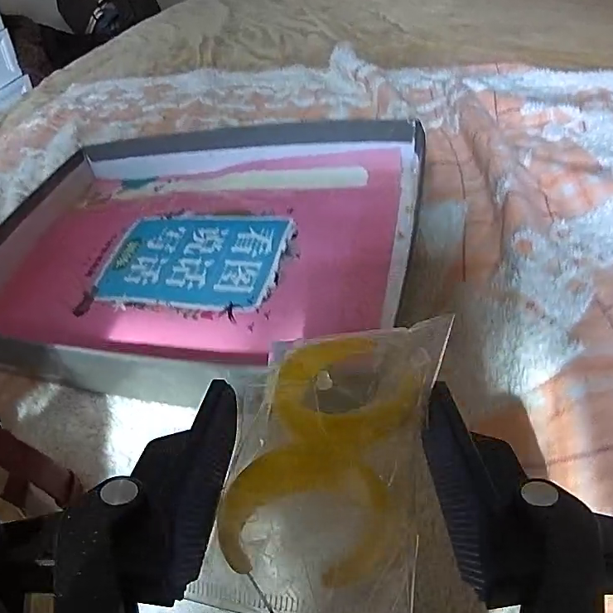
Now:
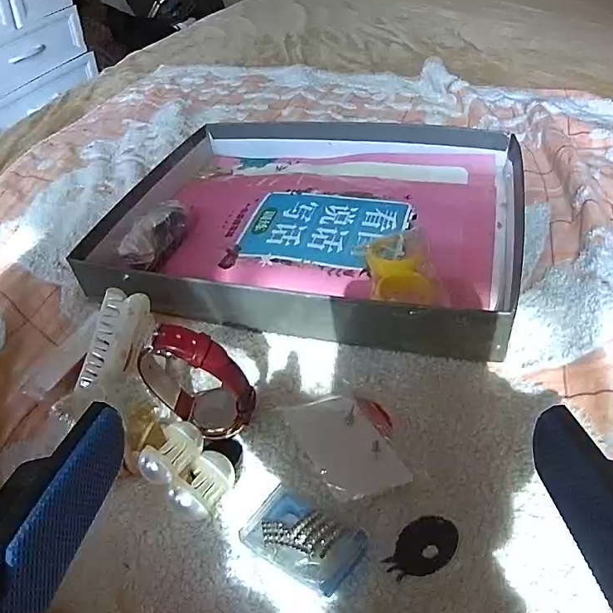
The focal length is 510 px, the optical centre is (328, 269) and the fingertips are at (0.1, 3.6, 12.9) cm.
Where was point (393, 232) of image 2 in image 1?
[267, 257]
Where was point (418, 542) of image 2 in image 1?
out of view
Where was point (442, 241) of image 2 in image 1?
[326, 263]
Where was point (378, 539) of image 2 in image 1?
out of view
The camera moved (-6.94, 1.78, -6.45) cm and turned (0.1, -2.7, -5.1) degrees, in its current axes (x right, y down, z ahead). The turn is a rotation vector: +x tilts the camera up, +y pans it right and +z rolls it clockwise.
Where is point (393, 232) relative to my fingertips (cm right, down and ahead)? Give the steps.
Match in image 1: (267, 257)
Lens distortion: small
Corrected for the turn = (267, 257) rotated by (-0.1, 2.7, 5.1) degrees = (292, 254)
Shift in x = 292 - 393 = -101 px
Pixels from centre = 292 - 328 = -36 px
Depth = (focal length * move right - pixels from centre * move ahead) / shift = (510 * (-6.94) - (-36) * (-6.45)) / (-101) = (-3539.4 - 232.2) / (-101) = -3771.6 / (-101) = 37.3 cm
Right of the camera = (x - centre x) * depth / focal length = (393 - 328) * 37.3 / 510 = 4.8 cm
Down from the camera = (y - centre y) * depth / focal length = (232 - 269) * 37.3 / 510 = -2.7 cm
From the fingertips = (right, down, depth) - fingertips = (4.8, -2.7, 37.3) - (0.1, 3.6, 12.9) = (4.7, -6.3, 24.4) cm
Would the fingertips close on that exact spot? no
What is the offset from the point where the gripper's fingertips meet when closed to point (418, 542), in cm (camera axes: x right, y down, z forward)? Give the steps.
Match in image 1: out of view, so can't triangulate
Estimated depth ≈ 19.5 cm
Right of the camera ≈ 3.9 cm
Down from the camera ≈ 11.8 cm
From the fingertips = (right, down, depth) - fingertips = (3.9, 11.8, 19.5) - (0.1, 3.6, 12.9) = (3.8, 8.2, 6.6) cm
Would the fingertips close on that exact spot? no
